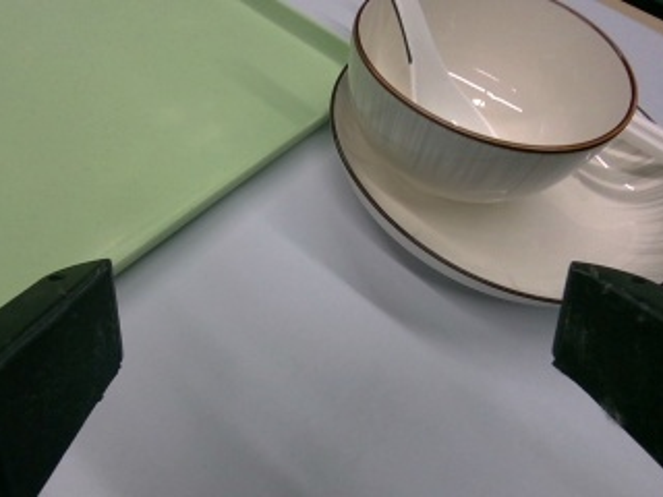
What distance is the spot at (415, 435) from the camera at in millimeters? Digits only.
168
Estimate the distance from the camera to the white spoon at (431, 71). Give it in millimeters. Digits only.
214
Which is closer: the spot at (38, 214), the spot at (610, 274)?
spot at (610, 274)
Given the spot at (67, 52) and the spot at (429, 154), return the one closer to the camera.
spot at (429, 154)
What's the range from the camera to the spot at (179, 367) in millimeters? Digits only.
163
depth from camera for the spot at (320, 355)
Give it in millimeters. Digits only.
177
